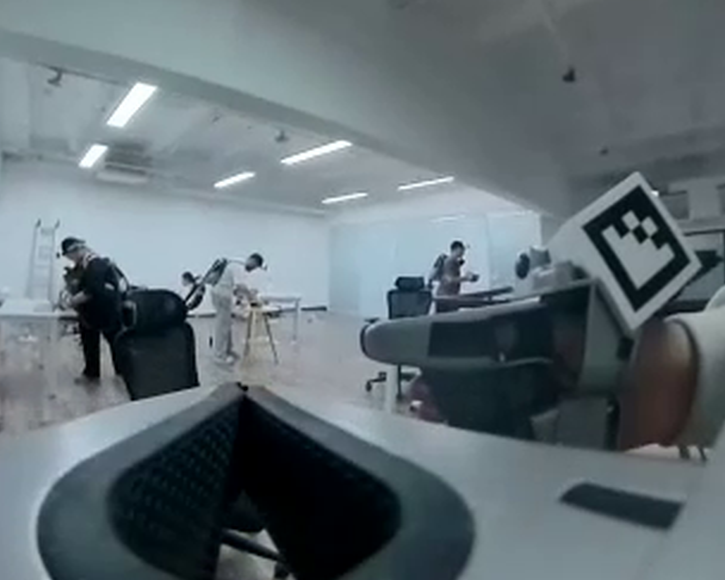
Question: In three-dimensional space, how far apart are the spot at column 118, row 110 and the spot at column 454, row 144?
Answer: roughly 3.43 metres

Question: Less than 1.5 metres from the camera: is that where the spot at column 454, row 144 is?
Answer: no

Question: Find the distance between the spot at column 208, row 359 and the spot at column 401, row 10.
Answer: roughly 4.55 metres

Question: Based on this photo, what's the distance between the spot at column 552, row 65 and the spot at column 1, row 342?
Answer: roughly 7.91 metres

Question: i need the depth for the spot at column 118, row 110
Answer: roughly 2.79 metres

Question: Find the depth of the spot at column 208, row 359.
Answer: roughly 4.53 metres

